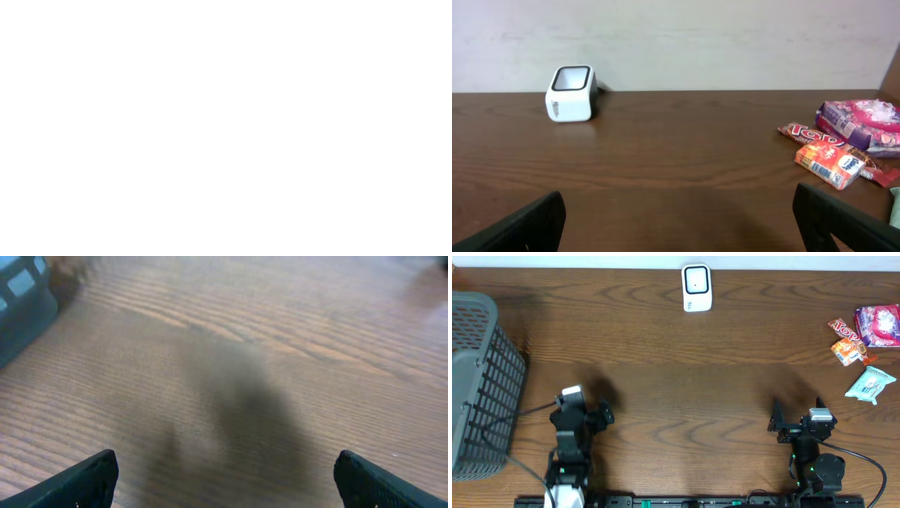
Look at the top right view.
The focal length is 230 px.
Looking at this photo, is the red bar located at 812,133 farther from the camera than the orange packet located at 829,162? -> yes
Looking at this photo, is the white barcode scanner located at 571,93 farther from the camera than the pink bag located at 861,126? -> yes
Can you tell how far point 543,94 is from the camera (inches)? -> Approximately 23.8 inches.
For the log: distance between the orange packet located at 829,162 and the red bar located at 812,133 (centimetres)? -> Just about 7.9 centimetres.
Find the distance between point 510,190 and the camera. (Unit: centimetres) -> Close to 32.1 centimetres.
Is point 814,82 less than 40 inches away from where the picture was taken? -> yes
